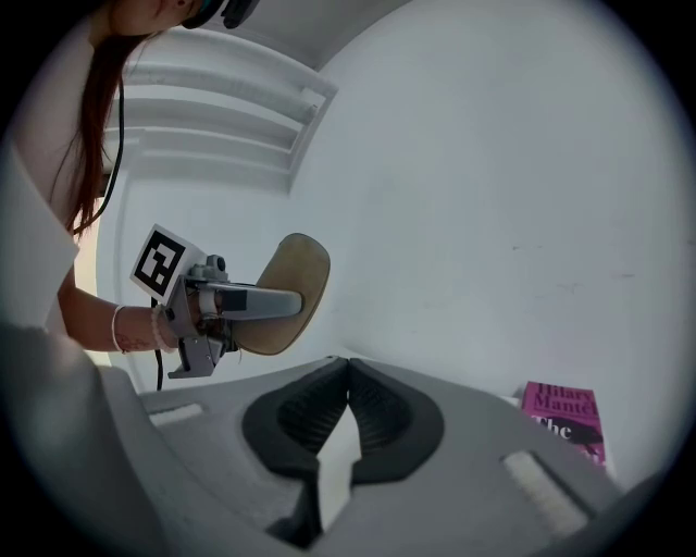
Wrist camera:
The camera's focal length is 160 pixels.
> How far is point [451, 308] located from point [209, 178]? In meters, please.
1.242 meters
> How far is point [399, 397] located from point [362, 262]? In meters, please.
0.521 meters
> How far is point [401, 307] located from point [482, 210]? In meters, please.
0.333 meters
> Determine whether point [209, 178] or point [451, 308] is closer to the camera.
point [451, 308]
